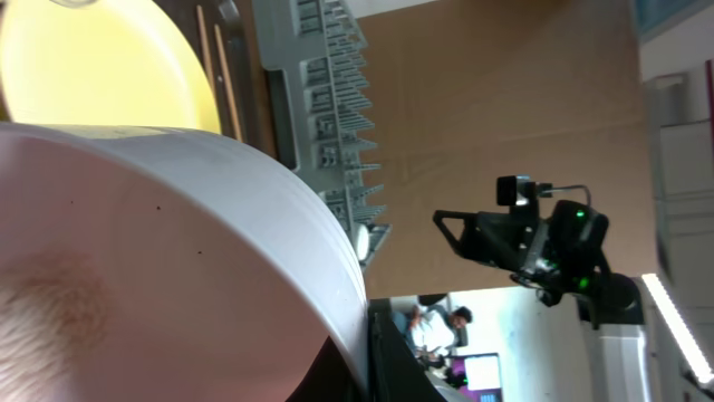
* **the point at (676, 83)/the point at (382, 102) closer to camera:** the point at (382, 102)
* **the point at (68, 94) distance from viewpoint:** 8.9 in
* **the point at (389, 164) camera range:** 41.1 in
* **distance from camera to the point at (220, 150):** 3.4 in
* **the point at (248, 25) compared to the point at (675, 268), nearer:** the point at (248, 25)
* **direct distance the point at (389, 164)–the point at (248, 25):** 24.0 in
